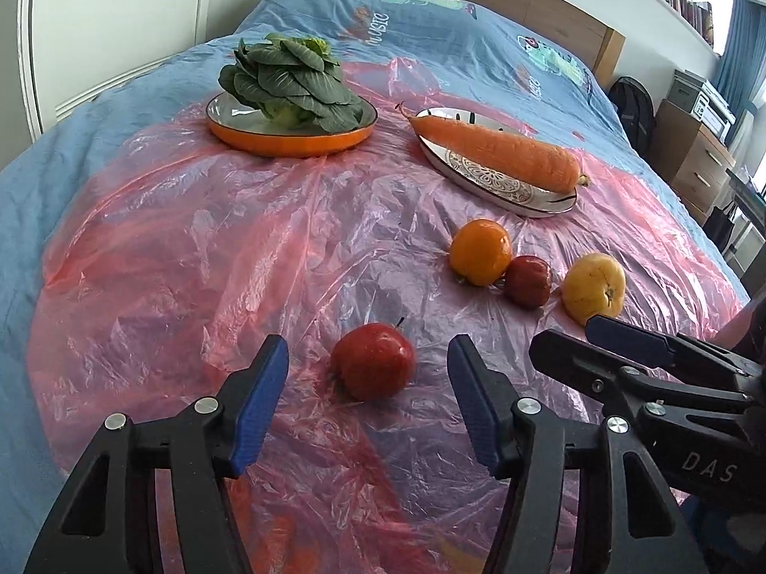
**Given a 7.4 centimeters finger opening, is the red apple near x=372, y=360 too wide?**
no

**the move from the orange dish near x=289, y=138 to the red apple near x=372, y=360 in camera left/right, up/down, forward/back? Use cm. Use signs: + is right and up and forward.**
(+6.2, -13.1, -12.1)

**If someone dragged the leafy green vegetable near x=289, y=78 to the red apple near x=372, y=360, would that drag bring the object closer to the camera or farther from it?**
closer

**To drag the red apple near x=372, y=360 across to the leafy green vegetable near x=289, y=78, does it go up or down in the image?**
up

